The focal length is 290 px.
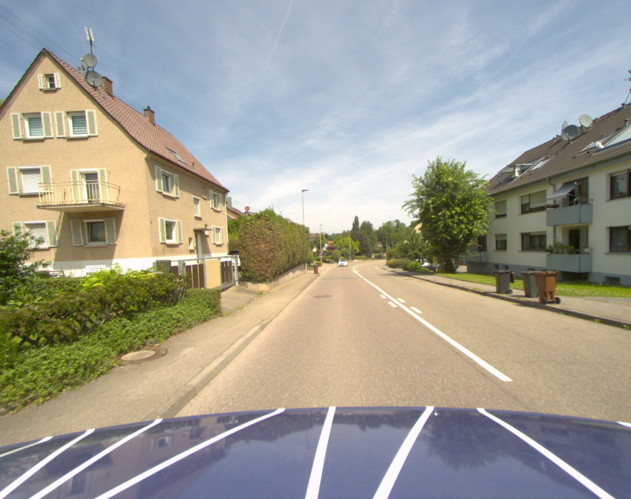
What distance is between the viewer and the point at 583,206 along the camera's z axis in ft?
49.9

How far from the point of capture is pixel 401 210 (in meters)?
23.3

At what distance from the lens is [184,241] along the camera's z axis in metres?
18.4

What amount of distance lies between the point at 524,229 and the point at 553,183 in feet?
13.5

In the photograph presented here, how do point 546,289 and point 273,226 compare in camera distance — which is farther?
point 273,226

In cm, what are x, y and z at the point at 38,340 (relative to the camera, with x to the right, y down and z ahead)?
(-343, 114, 378)

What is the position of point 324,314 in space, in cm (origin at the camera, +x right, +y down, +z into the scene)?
(31, 199, 877)

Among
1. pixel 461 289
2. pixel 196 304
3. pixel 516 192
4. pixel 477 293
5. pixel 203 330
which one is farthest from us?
pixel 516 192

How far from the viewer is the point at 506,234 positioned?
21.8 meters

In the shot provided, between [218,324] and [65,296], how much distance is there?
3.70m

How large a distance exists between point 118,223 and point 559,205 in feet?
81.0

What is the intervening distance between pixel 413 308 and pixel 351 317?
8.62ft

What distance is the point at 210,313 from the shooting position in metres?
7.64

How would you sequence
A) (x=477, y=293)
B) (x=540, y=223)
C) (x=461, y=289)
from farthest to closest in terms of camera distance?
(x=540, y=223), (x=461, y=289), (x=477, y=293)

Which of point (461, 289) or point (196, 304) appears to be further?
point (461, 289)

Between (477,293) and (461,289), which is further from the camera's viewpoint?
(461,289)

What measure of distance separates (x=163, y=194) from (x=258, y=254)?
7503 millimetres

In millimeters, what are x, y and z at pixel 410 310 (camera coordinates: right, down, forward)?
(3137, 2014, 9241)

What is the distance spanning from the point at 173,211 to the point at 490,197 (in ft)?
71.5

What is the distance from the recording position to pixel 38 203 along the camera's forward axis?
15663mm

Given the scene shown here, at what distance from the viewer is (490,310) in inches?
354

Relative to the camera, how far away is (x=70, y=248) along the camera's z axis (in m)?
15.6

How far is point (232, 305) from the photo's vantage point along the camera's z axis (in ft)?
34.8
